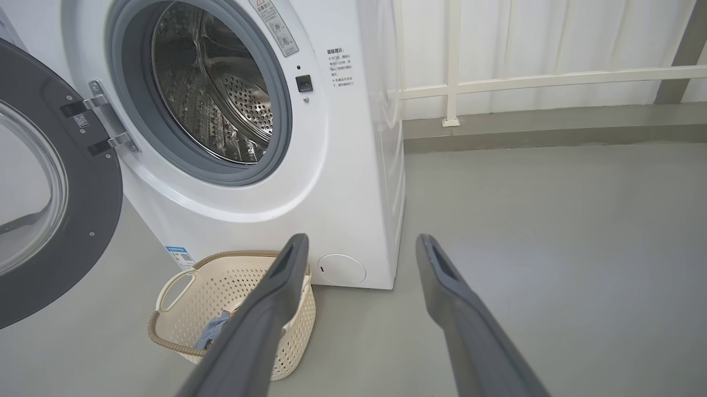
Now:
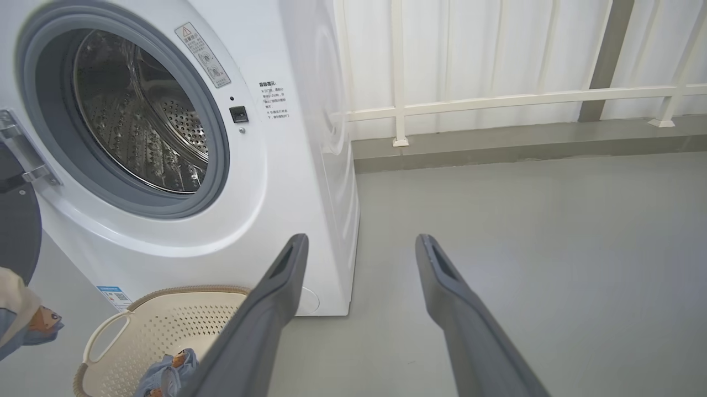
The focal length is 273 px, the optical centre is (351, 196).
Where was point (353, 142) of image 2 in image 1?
[403, 121]
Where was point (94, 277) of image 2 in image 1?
[164, 238]
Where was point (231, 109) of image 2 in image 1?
[297, 78]
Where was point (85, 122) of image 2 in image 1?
[160, 94]
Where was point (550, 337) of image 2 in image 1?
[610, 329]
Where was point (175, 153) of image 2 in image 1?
[234, 128]
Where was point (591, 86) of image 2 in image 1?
[674, 63]
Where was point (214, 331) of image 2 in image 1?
hidden
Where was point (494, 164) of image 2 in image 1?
[553, 147]
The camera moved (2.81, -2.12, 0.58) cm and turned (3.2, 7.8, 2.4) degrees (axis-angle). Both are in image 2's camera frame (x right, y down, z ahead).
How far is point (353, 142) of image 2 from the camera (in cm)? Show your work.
Same point in image 1: (403, 121)
Lens distortion: small
With the camera's turn undone = (403, 121) rotated by (-3.2, -7.8, -2.4) degrees = (362, 137)
Shift in x = 362 - 353 = 9 px, too small to triangulate
Estimated depth ~ 121.7 cm
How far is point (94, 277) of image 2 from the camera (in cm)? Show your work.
Same point in image 1: (164, 238)
Lens distortion: too large to triangulate
Estimated depth ~ 56.9 cm
